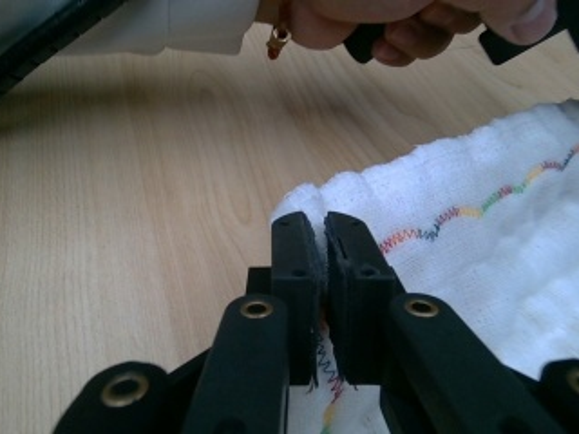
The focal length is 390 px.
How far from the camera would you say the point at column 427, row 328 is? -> 6.3 cm
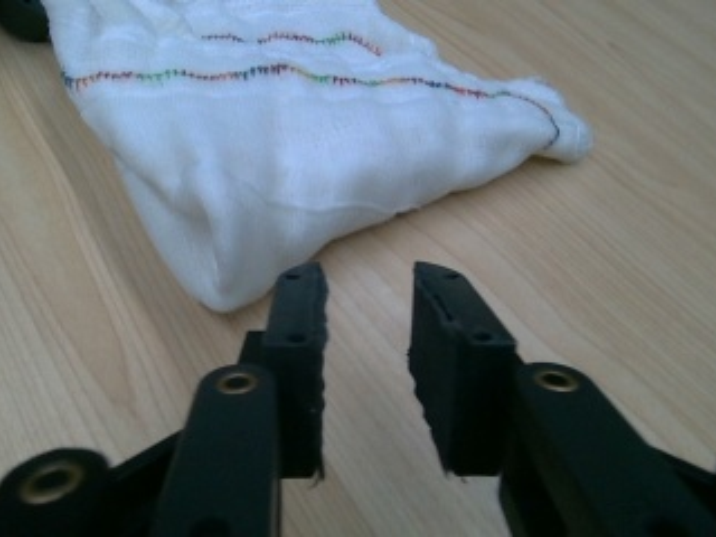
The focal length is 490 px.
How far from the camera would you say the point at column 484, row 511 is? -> 13.7 cm
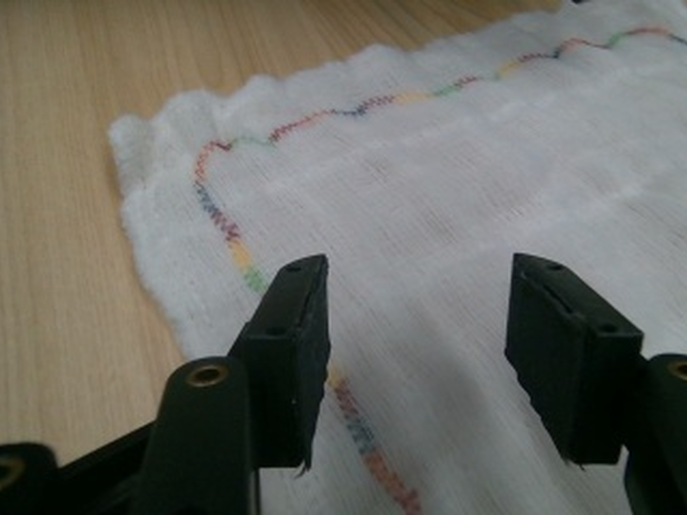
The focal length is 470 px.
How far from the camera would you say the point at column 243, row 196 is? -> 15.3 cm
